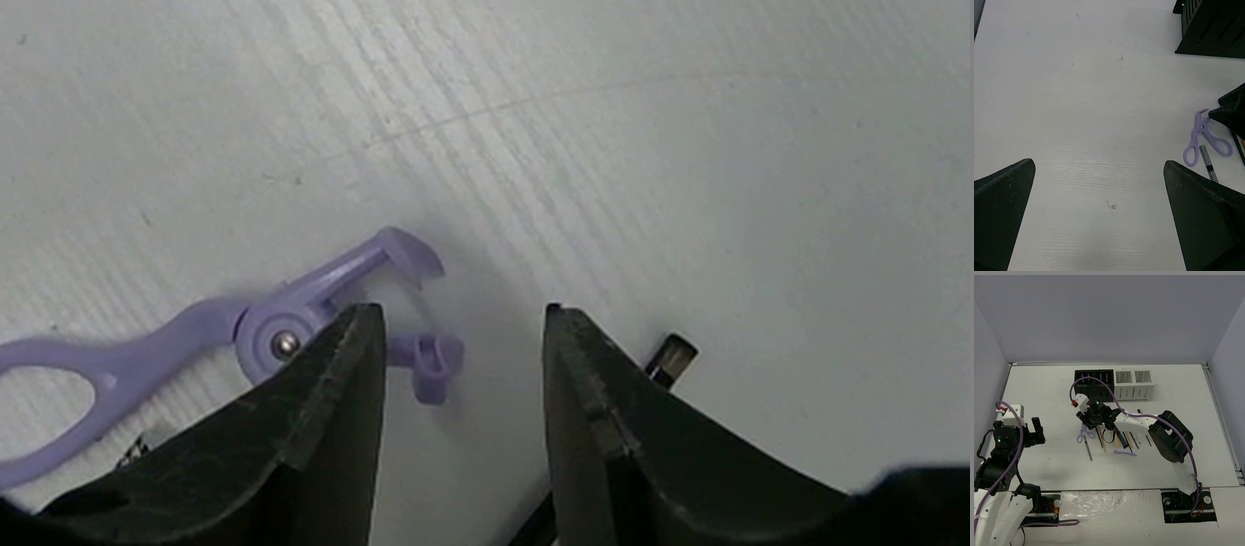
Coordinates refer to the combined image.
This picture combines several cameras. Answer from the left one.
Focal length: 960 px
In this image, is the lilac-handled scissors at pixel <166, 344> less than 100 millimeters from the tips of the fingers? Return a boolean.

True

